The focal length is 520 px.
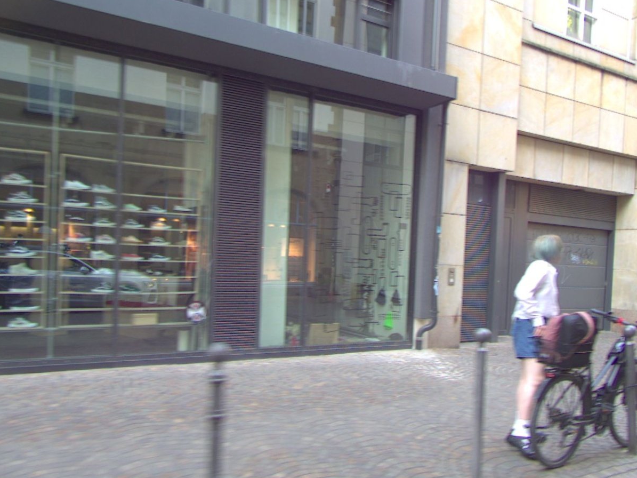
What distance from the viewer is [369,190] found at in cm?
986

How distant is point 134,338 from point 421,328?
4701mm

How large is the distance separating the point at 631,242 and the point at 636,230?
0.27 m

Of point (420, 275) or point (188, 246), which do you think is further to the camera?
point (420, 275)

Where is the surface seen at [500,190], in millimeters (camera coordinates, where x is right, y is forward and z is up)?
(3643, 10883, 913)

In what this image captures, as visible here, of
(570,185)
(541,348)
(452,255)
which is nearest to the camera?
(541,348)

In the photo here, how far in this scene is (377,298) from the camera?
941cm

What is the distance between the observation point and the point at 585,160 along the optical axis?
1171 cm

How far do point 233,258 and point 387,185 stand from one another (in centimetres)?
352

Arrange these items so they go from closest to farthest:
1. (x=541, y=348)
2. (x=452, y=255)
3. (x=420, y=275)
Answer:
(x=541, y=348)
(x=420, y=275)
(x=452, y=255)

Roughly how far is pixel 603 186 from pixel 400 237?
5905 millimetres

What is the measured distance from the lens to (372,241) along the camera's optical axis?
9.59 m

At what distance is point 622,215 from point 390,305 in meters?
6.97

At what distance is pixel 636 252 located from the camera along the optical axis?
12.4 metres

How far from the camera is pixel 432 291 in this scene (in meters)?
8.70

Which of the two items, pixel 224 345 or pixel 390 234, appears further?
pixel 390 234

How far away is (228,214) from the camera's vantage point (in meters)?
7.05

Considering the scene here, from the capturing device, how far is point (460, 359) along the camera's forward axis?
7992 millimetres

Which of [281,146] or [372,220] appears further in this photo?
[372,220]

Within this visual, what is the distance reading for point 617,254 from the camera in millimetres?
12801

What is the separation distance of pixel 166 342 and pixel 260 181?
2.48m

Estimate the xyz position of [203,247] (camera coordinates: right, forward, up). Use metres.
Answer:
(-1.58, 7.11, -0.11)

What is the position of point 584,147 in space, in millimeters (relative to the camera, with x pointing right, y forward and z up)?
(5638, 11710, 1853)
